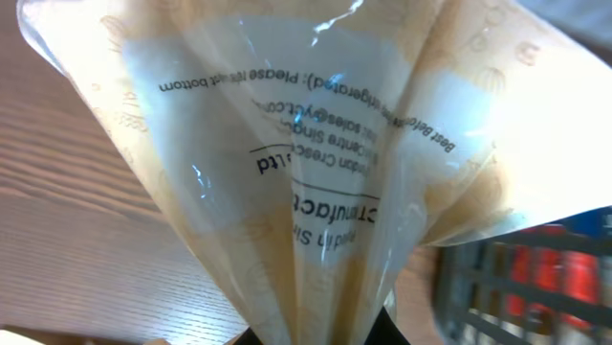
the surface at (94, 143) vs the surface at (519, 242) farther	The surface at (94, 143)
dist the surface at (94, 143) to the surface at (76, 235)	86 millimeters
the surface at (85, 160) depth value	288 millimeters
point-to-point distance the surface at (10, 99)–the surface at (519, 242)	452 millimeters
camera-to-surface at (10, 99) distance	282 millimeters
